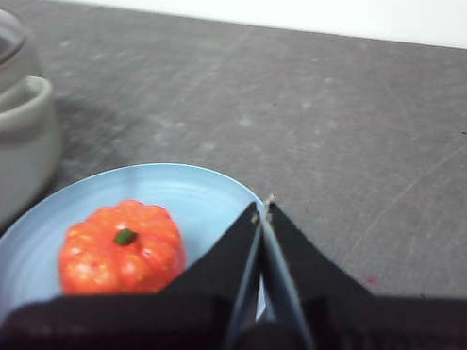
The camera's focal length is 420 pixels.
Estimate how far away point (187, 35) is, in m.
0.74
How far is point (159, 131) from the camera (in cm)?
47.9
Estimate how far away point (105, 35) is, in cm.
72.3
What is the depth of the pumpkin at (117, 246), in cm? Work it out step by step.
Real size ≈ 7.3 cm
Endpoints: (61, 248), (182, 245)
Apparent size = √((182 − 61)² + (248 − 245)²) = 121 px
Distance = focal length × real size / apparent size = 420 × 7.3 / 121 = 25.3 cm
